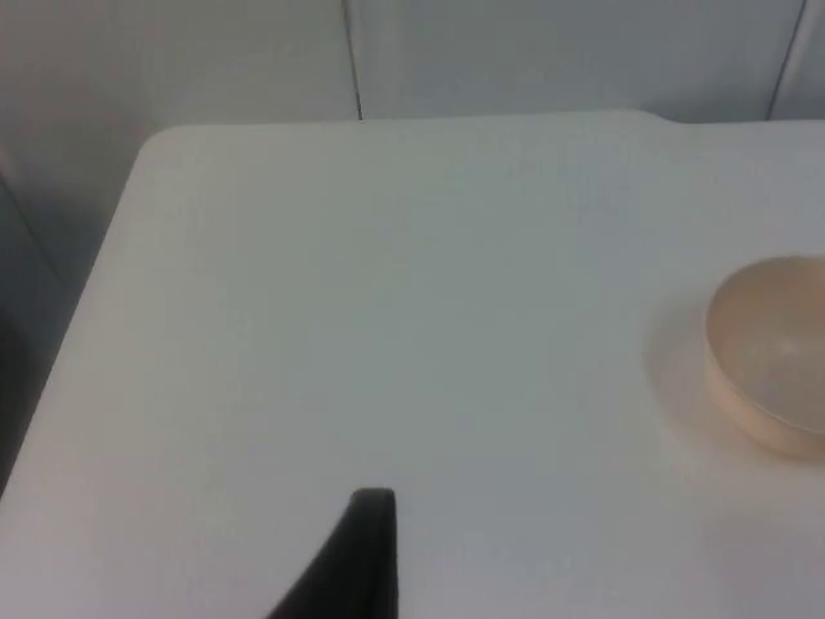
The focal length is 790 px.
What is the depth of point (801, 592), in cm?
45.9
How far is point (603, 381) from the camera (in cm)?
56.3
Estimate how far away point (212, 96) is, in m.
0.764
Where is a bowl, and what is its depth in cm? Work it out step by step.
Pixel: (774, 355)
Opposite edges: (764, 259), (764, 445)
Size in pixels = 445 - 259 = 186 px
Actual size ≈ 12.7 cm
Depth = focal length * actual size / size in pixels = 790 * 12.7 / 186 = 53.9 cm
